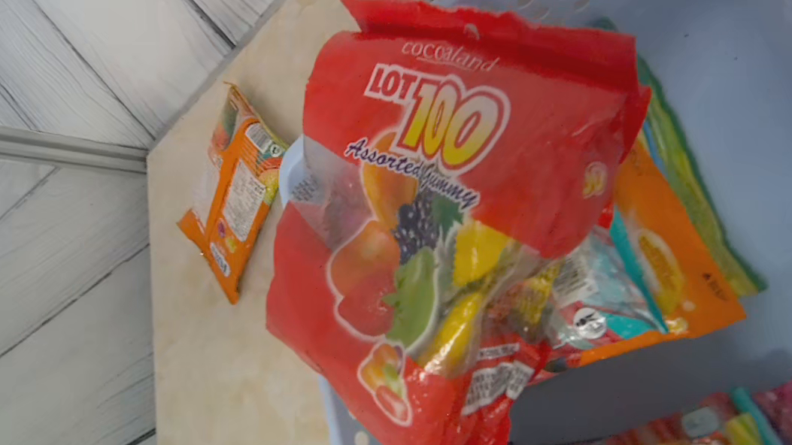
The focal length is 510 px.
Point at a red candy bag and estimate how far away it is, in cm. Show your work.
Position in the image: (471, 116)
Edge pixels: (352, 411), (510, 14)
Size in the image = √((510 - 352)² + (411 - 14)²) = 427 px
Physical size ≈ 14.6 cm
Distance from the camera = focal length × physical size / size in the image = 510 × 14.6 / 427 = 17.4 cm
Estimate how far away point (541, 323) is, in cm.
18.2
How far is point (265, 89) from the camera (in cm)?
50.0
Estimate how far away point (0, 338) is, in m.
0.581
